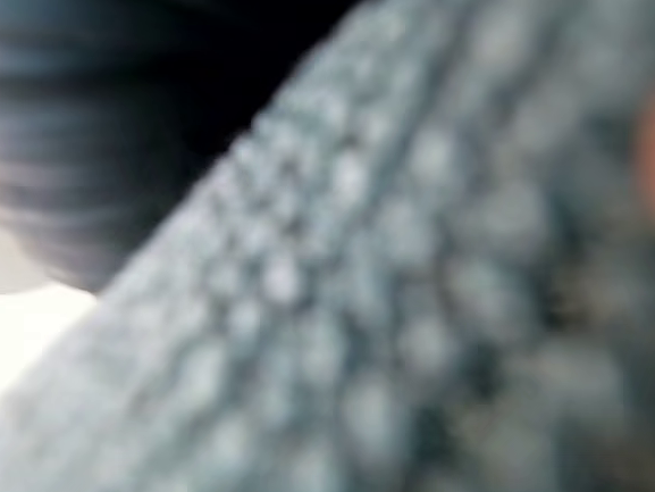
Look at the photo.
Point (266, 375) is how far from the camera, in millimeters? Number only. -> 25
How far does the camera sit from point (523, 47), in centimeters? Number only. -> 2.7
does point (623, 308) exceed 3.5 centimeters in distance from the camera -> No.
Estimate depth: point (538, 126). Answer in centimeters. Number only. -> 2.5
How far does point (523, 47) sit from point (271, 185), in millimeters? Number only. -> 25
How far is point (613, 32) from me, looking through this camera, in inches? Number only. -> 0.9
